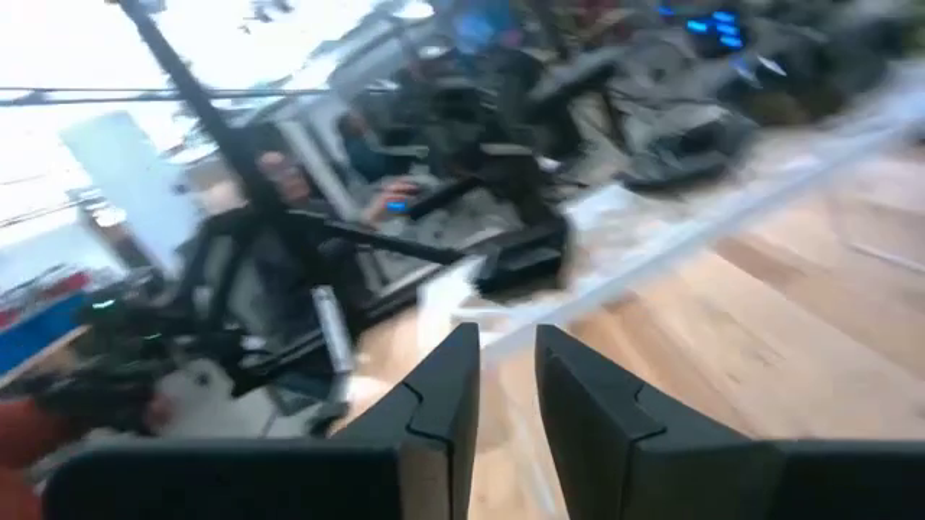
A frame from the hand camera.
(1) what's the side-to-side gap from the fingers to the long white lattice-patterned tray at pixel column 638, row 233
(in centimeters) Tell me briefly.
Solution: Just about 9 cm to the right.
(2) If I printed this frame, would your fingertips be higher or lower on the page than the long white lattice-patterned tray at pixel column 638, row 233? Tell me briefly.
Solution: In the frame, the fingertips appear lower than the long white lattice-patterned tray at pixel column 638, row 233.
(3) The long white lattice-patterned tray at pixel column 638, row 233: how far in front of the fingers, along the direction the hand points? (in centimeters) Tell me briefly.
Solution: Around 17 cm forward.
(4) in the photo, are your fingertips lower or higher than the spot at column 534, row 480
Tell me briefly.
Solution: The fingertips are higher in the photo.
